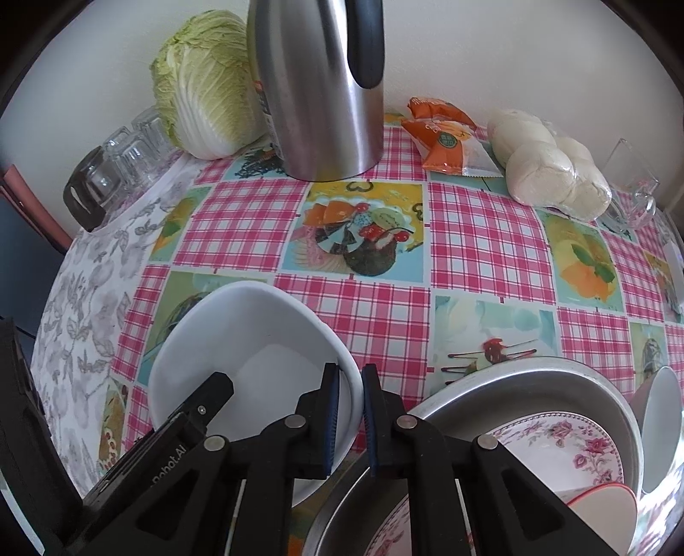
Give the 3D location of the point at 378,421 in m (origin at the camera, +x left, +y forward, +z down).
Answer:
(-0.010, 0.078, 0.039)

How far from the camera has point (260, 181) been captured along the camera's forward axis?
0.27 m

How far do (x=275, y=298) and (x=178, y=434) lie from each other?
80 mm

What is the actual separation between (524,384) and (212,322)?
0.571ft

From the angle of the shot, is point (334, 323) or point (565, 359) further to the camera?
point (334, 323)

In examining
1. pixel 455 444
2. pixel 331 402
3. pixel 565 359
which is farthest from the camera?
pixel 565 359

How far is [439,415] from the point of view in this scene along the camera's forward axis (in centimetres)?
10.9

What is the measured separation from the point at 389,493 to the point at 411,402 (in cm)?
7.0

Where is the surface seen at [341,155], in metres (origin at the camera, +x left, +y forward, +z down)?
(0.005, 0.232, -0.145)

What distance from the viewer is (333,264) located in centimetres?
20.9

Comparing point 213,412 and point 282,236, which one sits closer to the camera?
point 213,412

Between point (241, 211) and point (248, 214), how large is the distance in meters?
0.01

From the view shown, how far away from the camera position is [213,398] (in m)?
0.13

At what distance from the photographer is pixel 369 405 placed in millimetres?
88

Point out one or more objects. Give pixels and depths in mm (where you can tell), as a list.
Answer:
- napa cabbage [200,86]
- glass mug [632,188]
- steel thermos jug [324,86]: 165 mm
- red-rimmed dish [606,504]
- floral plate [568,445]
- metal basin [513,385]: 111 mm

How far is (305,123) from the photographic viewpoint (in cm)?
19.9

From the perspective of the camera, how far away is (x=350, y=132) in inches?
8.39

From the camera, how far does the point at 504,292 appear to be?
0.19m
